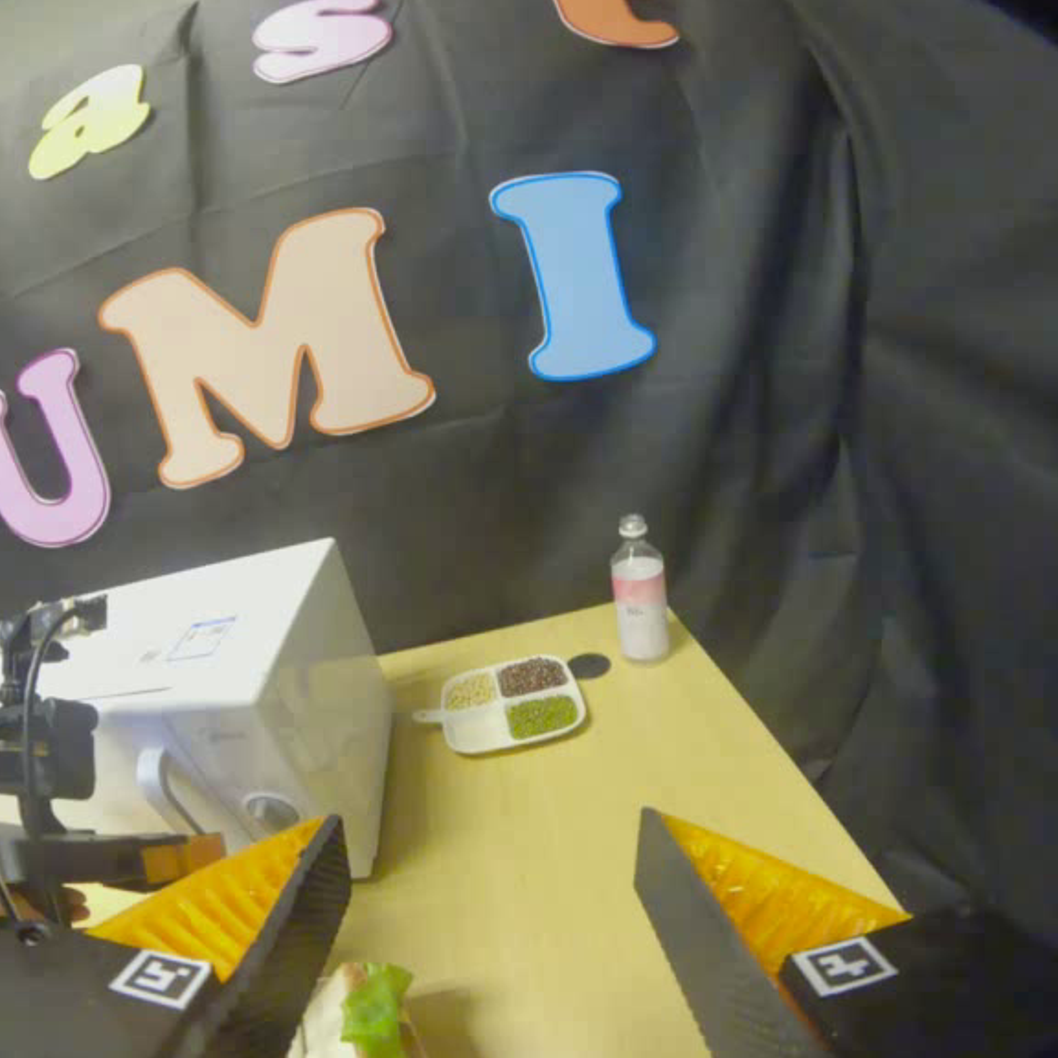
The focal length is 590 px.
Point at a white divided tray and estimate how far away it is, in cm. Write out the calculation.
Pixel: (511, 706)
Opposite edges: (436, 722), (581, 689)
Size in pixels = sqrt((581 - 436)**2 + (722 - 689)**2) = 149 px
Real size ~ 16.9 cm
Distance = focal length * real size / size in pixels = 590 * 16.9 / 149 = 66.9 cm
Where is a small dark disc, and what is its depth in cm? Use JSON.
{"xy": [590, 667], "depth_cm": 70.1}
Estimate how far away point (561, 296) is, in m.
0.61
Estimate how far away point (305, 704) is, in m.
0.43
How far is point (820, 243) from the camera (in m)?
0.57
